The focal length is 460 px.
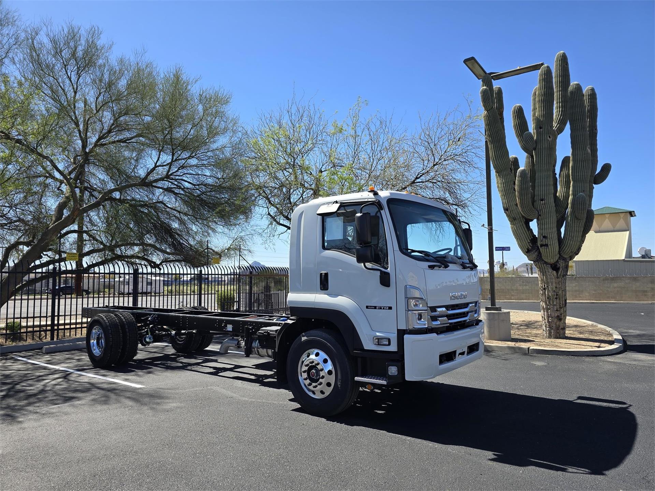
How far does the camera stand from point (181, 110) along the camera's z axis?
15.3m

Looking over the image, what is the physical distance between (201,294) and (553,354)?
34.6ft

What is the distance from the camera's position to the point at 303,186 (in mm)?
14547

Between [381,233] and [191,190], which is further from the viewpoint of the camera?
[191,190]

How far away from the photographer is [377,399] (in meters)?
6.52

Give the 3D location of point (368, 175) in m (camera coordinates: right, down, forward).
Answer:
(1.35, -2.28, 14.88)

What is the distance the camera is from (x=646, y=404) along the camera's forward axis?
20.2ft

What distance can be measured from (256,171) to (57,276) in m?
6.79

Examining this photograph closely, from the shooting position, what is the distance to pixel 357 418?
18.6 ft

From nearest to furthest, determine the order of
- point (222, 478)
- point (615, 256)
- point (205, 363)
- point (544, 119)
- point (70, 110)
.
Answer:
point (222, 478)
point (205, 363)
point (544, 119)
point (70, 110)
point (615, 256)

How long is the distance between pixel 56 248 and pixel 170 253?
3462 mm

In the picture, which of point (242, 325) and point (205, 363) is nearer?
point (242, 325)

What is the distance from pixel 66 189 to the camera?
1445cm

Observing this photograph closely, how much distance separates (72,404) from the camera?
623 centimetres

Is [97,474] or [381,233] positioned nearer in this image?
[97,474]

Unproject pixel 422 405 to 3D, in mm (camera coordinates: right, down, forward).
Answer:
(1294, 2174, 6227)

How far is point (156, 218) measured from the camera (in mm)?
15547

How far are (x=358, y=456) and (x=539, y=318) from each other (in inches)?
565

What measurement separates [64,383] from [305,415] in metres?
4.40

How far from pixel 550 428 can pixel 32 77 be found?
16.0 m

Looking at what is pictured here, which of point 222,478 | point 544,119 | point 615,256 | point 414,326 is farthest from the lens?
point 615,256

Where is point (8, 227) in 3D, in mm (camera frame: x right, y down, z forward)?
(-9107, -517, 13062)

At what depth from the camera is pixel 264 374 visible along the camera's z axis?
27.0ft
